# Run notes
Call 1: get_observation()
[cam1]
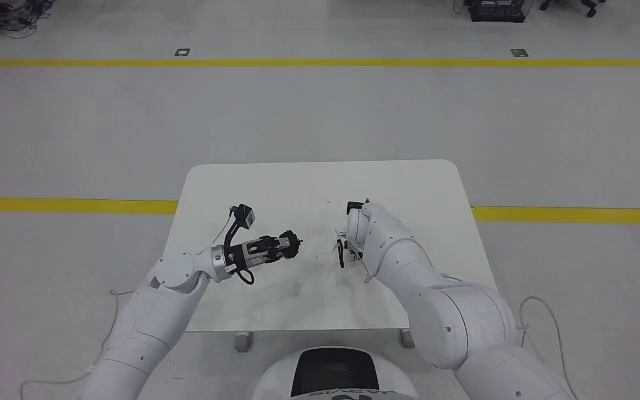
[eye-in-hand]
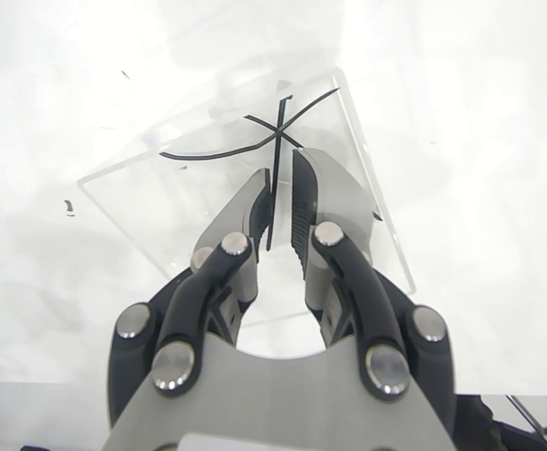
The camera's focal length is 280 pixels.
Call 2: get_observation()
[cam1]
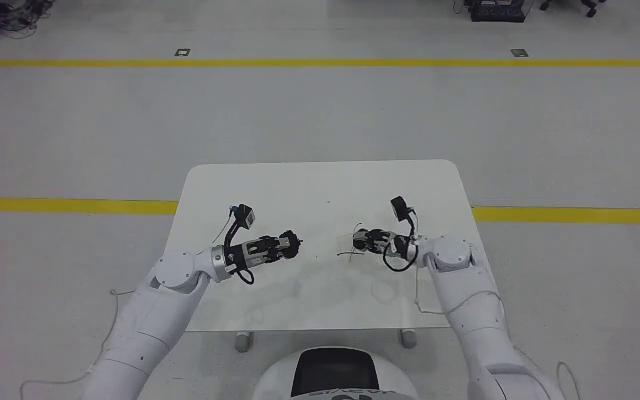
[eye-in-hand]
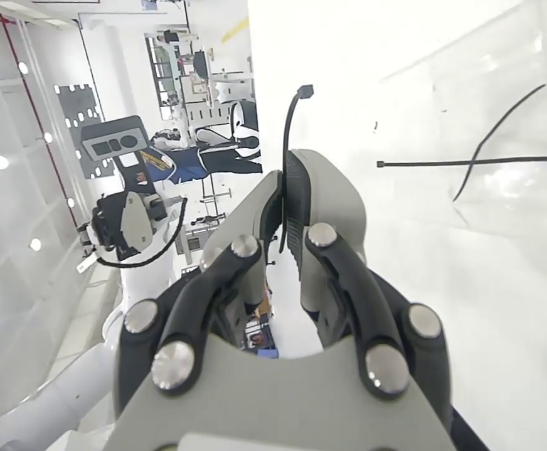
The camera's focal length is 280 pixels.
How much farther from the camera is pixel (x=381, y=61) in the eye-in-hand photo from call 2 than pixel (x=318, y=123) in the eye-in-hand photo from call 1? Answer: 0.093 meters
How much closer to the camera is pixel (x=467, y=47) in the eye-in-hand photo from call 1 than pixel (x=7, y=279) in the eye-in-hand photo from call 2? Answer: 4.823 meters
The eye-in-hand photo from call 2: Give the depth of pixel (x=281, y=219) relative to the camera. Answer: roughly 0.122 meters
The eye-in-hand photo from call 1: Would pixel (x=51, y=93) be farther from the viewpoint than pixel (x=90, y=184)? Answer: nope
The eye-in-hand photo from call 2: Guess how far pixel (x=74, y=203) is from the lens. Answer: roughly 6.544 meters
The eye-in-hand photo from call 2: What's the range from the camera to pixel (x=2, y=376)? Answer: roughly 4.899 meters
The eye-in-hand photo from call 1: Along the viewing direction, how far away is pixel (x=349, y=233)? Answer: roughly 0.091 meters
